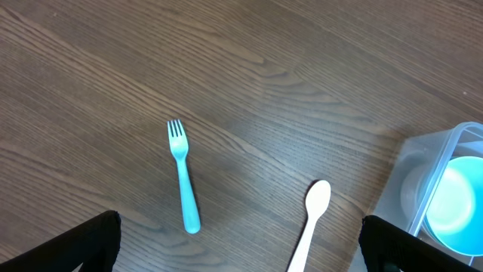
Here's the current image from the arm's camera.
Which side edge of the image does the blue fork at (176, 135) fail to be nearer to than the white spoon at (318, 197), left or right? right
A vertical line sweeps across the photo from left to right. Which does it reach last, the blue fork at (176, 135) or the white spoon at (318, 197)? the white spoon
Suppose a robot drags the blue bowl at (453, 220) a little to the left. Relative to the image, is that away from the centre or toward the centre? toward the centre
